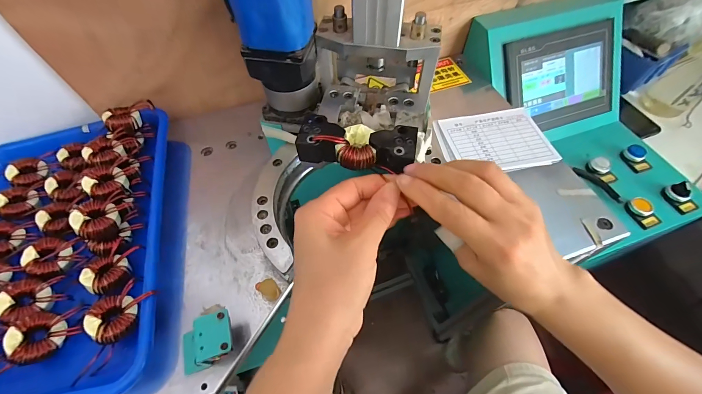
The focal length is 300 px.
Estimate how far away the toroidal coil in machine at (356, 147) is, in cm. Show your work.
Opposite edges: (356, 124), (356, 170)
Actual size ~ 3.8 cm
Apparent size = 170 - 124 = 46 px
Depth = focal length * actual size / apparent size = 300 * 3.8 / 46 = 24.8 cm
